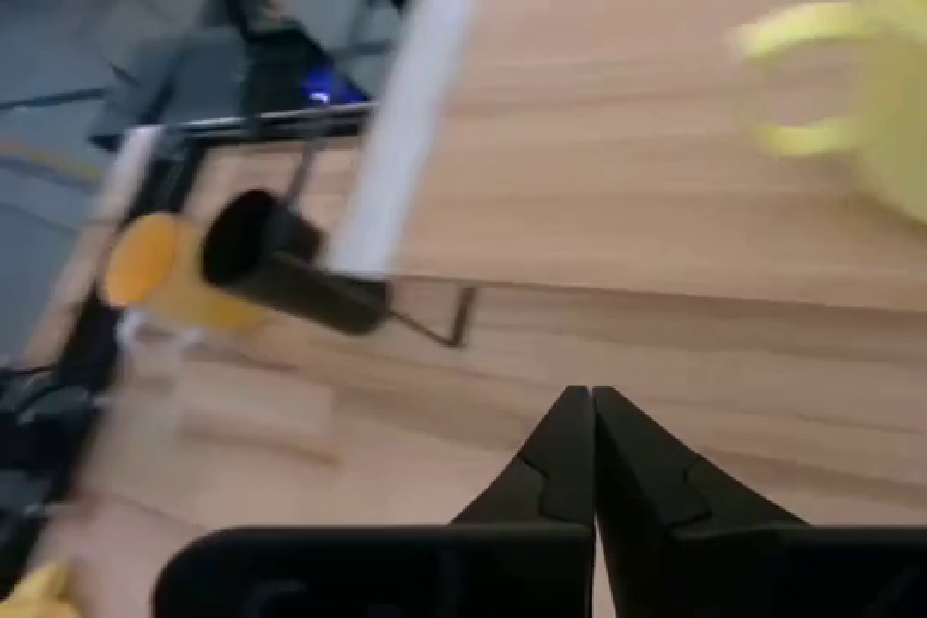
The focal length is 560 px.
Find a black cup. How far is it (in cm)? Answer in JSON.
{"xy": [261, 220], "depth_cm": 39.9}
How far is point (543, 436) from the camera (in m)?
0.082
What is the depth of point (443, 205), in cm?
29.0
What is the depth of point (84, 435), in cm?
57.1
